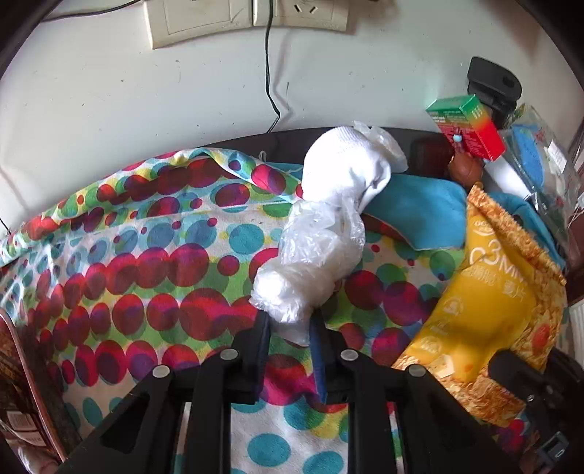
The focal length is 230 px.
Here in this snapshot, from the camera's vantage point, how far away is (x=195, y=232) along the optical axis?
156 mm

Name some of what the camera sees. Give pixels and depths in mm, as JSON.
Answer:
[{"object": "white sock", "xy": [339, 168], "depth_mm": 126}]

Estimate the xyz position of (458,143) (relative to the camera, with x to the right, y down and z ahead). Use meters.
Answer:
(0.203, -0.129, 0.185)

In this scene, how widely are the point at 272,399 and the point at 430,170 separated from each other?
0.872 ft

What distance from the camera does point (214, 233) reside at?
0.510 ft

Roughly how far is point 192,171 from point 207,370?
168mm

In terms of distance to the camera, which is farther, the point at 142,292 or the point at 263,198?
the point at 263,198

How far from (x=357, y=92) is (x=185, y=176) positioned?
20.5 centimetres

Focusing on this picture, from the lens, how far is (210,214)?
163 millimetres

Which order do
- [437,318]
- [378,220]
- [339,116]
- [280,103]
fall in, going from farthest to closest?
[339,116] > [280,103] > [378,220] > [437,318]

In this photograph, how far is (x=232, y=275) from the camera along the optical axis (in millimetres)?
142

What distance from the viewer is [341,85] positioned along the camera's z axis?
0.188 meters

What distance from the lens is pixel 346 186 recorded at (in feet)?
0.436

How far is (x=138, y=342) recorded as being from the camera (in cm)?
11.6

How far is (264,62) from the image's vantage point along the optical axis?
5.89 inches

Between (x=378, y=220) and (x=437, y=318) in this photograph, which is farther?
(x=378, y=220)

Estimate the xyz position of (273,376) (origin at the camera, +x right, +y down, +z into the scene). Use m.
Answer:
(-0.008, 0.071, 0.114)

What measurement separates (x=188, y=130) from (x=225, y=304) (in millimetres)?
180
